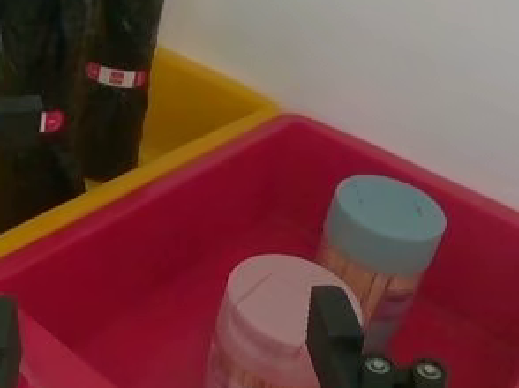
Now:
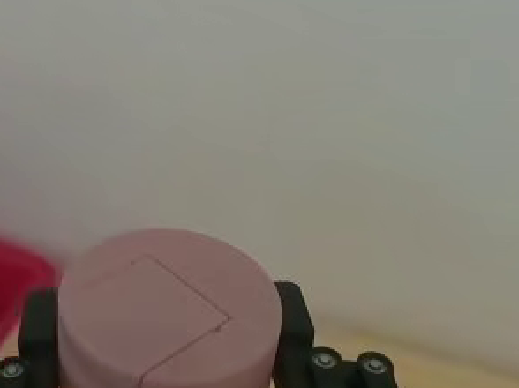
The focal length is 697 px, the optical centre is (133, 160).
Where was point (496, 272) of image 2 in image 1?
out of view
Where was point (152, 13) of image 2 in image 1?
out of view
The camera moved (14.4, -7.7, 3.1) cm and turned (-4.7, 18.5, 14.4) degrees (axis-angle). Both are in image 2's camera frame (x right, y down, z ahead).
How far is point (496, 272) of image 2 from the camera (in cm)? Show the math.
Match in image 1: out of view, so can't triangulate
Depth ≈ 28.1 cm
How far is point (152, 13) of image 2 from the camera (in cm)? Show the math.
Match in image 1: out of view, so can't triangulate
Depth ≈ 26.6 cm
